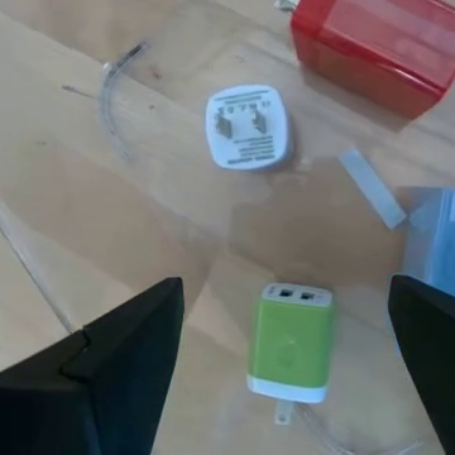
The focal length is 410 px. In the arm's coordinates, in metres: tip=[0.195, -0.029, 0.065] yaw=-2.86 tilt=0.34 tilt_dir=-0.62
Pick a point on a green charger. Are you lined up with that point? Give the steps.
Green charger: pixel (292, 340)
Going straight down, the gripper lands at: (314, 249)
Gap right in the image ~ -0.005 m
Gap up in the image ~ -0.029 m
Image right, in the arm's axes = (cos(yaw), sin(yaw)) = (cos(-2.86), sin(-2.86)) = (-0.961, -0.278)
Image up, in the arm's axes = (-sin(yaw), cos(yaw)) = (0.278, -0.961)
Move = gap right * image right + gap up * image up = -0.005 * (-0.961, -0.278) + (-0.029) * (0.278, -0.961) = (-0.003, 0.029) m
Target = tip + move = (0.195, -0.029) + (-0.003, 0.029) = (0.192, 0.000) m
Distance to move = sqrt((-0.003)**2 + 0.029**2) = 0.029 m
Lined up (within 0.02 m)? 0.029 >= 0.02, so no
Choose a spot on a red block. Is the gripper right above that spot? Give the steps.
Red block: pixel (387, 46)
Going straight down, the gripper lands at: (314, 249)
Gap right in the image ~ 0.025 m
Gap up in the image ~ 0.073 m
Image right, in the arm's axes = (cos(yaw), sin(yaw)) = (cos(-2.86), sin(-2.86)) = (-0.961, -0.278)
Image up, in the arm's axes = (-sin(yaw), cos(yaw)) = (0.278, -0.961)
Move = gap right * image right + gap up * image up = 0.025 * (-0.961, -0.278) + 0.073 * (0.278, -0.961) = (-0.004, -0.077) m
Target = tip + move = (0.195, -0.029) + (-0.004, -0.077) = (0.191, -0.106) m
Distance to move = sqrt((-0.004)**2 + (-0.077)**2) = 0.077 m
Lined up (within 0.02 m)? 0.077 >= 0.02, so no
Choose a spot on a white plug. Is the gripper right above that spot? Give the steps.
White plug: pixel (249, 140)
Going straight down, the gripper lands at: (314, 249)
Gap right in the image ~ -0.021 m
Gap up in the image ~ 0.046 m
Image right, in the arm's axes = (cos(yaw), sin(yaw)) = (cos(-2.86), sin(-2.86)) = (-0.961, -0.278)
Image up, in the arm's axes = (-sin(yaw), cos(yaw)) = (0.278, -0.961)
Move = gap right * image right + gap up * image up = -0.021 * (-0.961, -0.278) + 0.046 * (0.278, -0.961) = (0.033, -0.038) m
Target = tip + move = (0.195, -0.029) + (0.033, -0.038) = (0.228, -0.067) m
Distance to move = sqrt(0.033**2 + (-0.038)**2) = 0.050 m
Lined up (within 0.02 m)? 0.050 >= 0.02, so no
